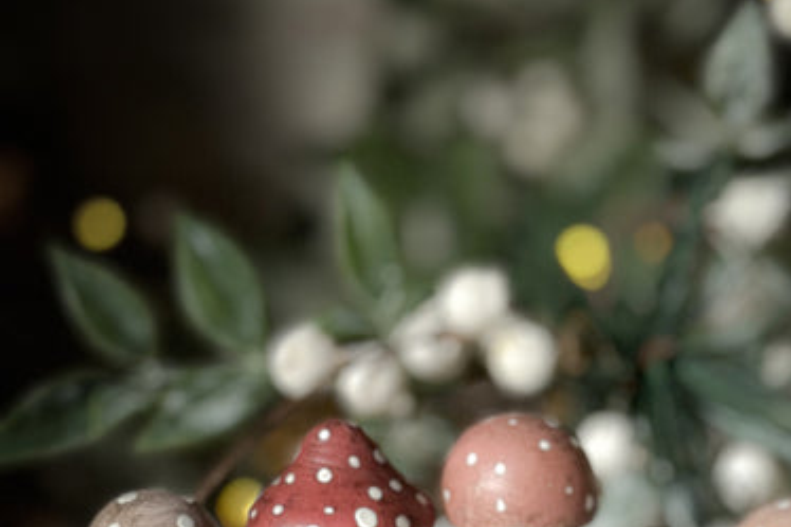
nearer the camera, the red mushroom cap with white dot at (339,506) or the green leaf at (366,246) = the red mushroom cap with white dot
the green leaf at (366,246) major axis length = 37 millimetres
